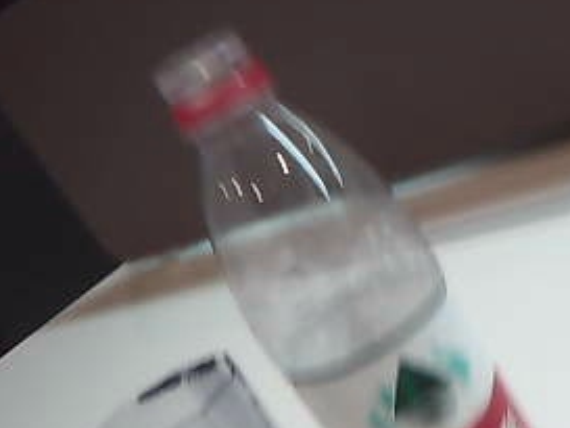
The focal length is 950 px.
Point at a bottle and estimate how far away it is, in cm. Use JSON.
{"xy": [333, 272], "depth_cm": 27.6}
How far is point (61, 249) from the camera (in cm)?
337.5
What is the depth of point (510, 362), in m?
0.521
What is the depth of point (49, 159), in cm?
116.6
